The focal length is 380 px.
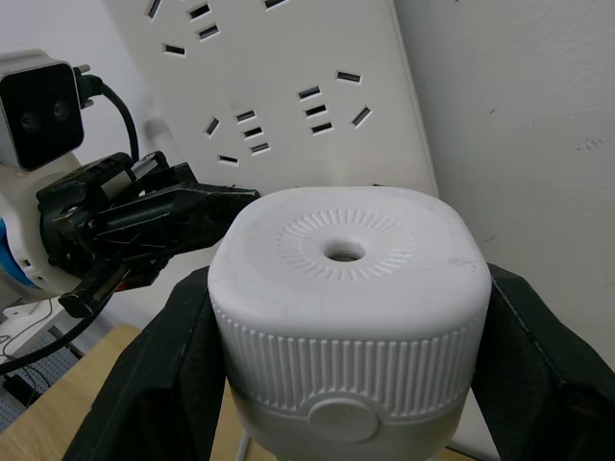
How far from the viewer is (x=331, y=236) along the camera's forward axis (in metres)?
0.090

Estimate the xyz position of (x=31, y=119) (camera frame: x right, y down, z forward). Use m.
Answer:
(-0.126, -0.049, 0.166)

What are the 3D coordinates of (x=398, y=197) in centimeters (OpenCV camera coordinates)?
(2.4, -0.8, 10.2)

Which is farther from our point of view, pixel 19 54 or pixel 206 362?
pixel 19 54

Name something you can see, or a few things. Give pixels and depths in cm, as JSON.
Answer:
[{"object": "mosquito repellent heater", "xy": [346, 287], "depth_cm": 7.0}]

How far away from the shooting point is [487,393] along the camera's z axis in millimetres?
77

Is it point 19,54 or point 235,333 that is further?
point 19,54

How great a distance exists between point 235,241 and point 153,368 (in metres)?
0.032

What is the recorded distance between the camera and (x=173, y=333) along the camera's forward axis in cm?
6.6

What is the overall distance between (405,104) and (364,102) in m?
0.013

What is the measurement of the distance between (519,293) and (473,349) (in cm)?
1.5

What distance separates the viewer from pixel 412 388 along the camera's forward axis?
0.066 m

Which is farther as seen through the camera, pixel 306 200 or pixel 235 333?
pixel 306 200

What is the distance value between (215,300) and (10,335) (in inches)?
40.51

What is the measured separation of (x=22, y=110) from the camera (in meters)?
0.162

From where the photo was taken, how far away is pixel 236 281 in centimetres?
7.1

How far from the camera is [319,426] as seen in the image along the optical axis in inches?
2.80

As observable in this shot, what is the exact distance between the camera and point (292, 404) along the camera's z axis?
70 millimetres
